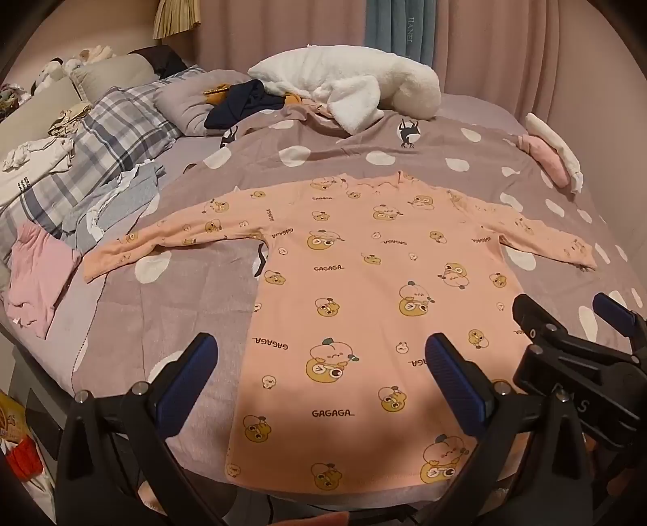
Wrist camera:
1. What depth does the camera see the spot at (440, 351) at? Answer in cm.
8.6 centimeters.
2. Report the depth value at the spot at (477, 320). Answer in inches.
9.2 inches.
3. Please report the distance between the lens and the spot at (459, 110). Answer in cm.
76.8 centimeters.
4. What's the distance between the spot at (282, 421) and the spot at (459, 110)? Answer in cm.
114.1 centimeters.
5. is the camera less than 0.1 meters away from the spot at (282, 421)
No.
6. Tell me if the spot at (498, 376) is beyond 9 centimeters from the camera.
Yes.
